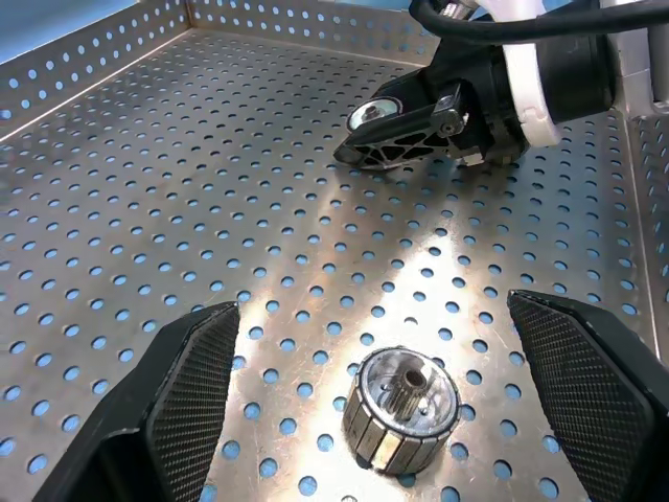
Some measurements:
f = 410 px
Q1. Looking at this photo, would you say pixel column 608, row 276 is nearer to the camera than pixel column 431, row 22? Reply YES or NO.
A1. NO.

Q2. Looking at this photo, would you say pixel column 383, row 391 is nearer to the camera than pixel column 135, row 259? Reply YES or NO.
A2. YES.

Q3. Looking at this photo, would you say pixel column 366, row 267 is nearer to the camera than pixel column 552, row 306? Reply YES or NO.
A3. NO.

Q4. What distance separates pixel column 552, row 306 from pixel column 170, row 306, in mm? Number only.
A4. 166

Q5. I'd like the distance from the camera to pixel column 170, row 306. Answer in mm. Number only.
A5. 195

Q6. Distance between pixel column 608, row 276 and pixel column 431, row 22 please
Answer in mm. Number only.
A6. 152

